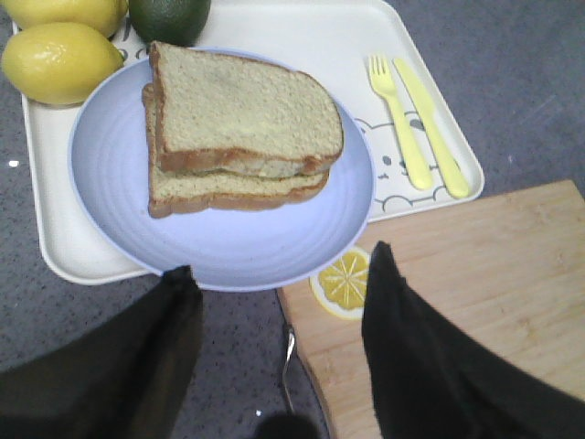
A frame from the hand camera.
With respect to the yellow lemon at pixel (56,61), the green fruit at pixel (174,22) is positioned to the right in the frame.
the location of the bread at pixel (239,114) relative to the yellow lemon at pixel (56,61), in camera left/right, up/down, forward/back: 126 millimetres to the right, 36 millimetres down and 1 millimetre back
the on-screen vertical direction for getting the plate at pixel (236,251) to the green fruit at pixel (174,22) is up
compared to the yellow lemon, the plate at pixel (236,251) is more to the right in this shot.
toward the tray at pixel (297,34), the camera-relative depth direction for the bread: farther
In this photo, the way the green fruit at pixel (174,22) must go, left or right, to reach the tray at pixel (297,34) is right.
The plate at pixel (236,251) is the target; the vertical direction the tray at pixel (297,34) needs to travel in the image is down.
